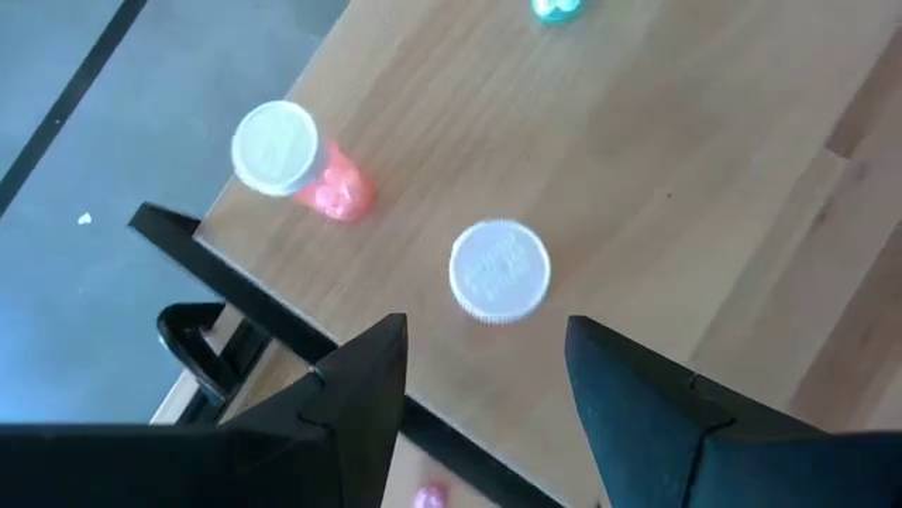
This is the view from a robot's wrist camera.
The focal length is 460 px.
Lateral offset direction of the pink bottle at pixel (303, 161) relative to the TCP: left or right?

left

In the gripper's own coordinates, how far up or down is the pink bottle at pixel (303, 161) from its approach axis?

0.037 m up

